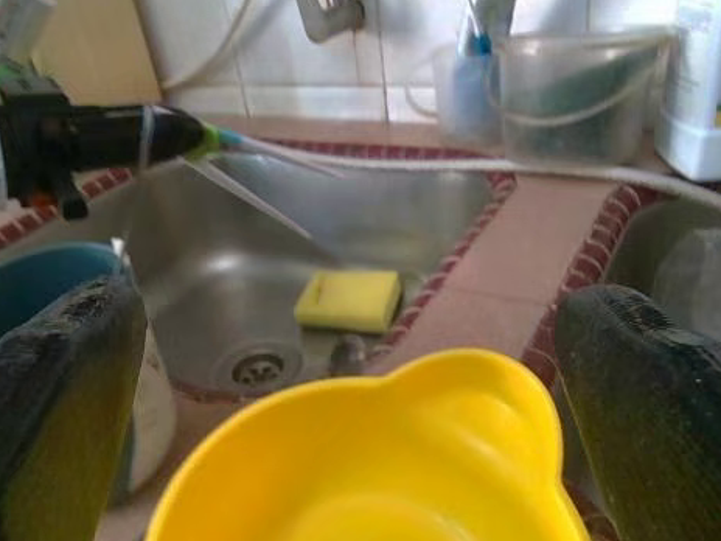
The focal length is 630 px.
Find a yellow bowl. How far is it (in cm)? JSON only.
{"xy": [390, 513], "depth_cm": 19.1}
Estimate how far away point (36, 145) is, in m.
0.295
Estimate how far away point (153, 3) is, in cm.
75.2
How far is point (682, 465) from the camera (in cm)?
6.7
